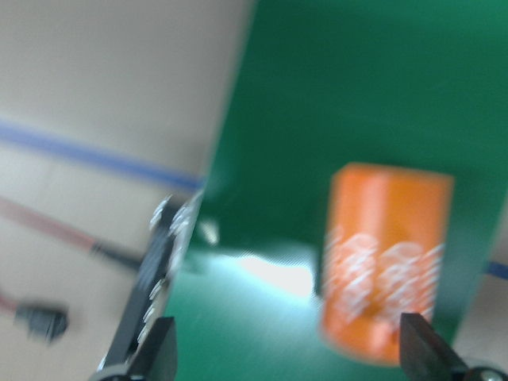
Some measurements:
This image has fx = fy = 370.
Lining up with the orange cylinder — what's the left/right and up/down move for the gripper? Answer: Roughly 2 inches to the right and 2 inches up.
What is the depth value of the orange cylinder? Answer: 7 inches or so.
